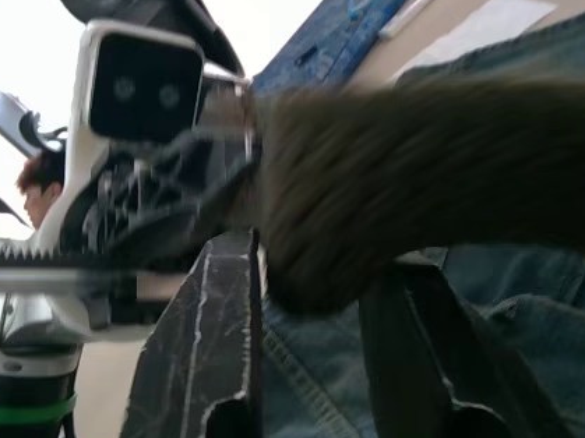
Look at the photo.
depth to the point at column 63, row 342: 0.26 meters
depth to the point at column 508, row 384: 0.07 meters
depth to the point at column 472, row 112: 0.07 meters
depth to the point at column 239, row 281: 0.07 meters
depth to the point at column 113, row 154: 0.19 meters
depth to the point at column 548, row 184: 0.07 meters
